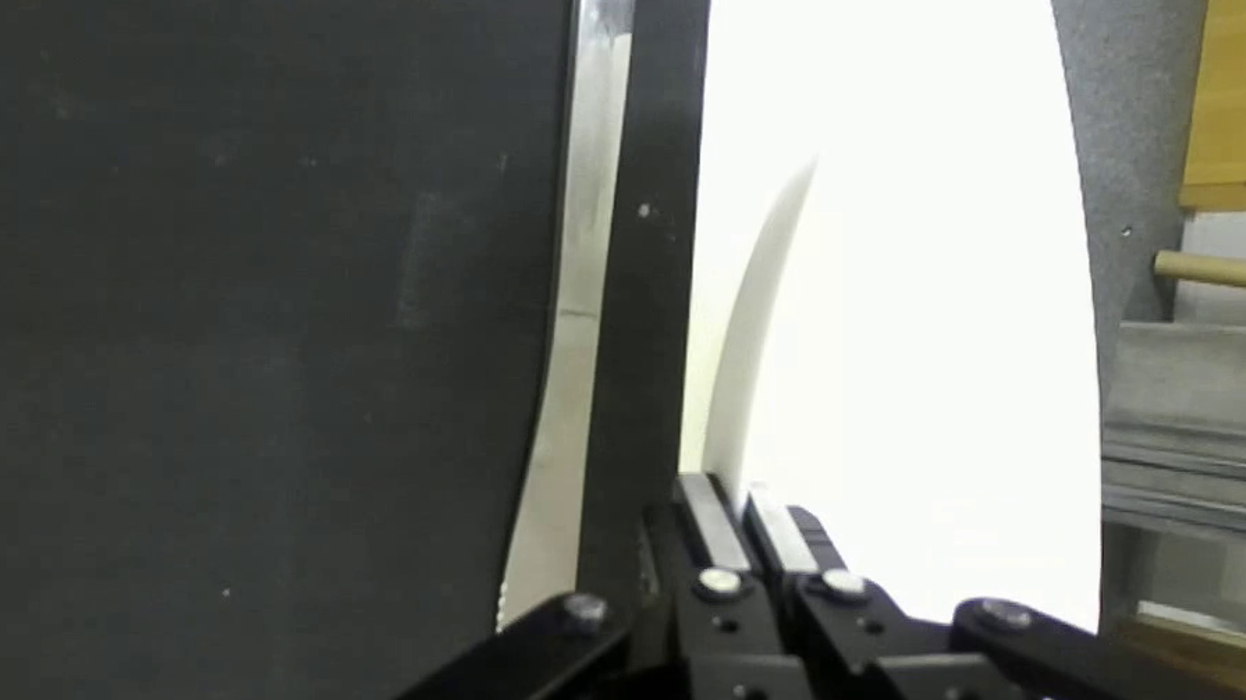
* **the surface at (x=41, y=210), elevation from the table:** 0.0 centimeters.
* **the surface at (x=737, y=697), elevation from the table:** 8.6 centimeters.
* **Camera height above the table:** 13.7 centimeters.
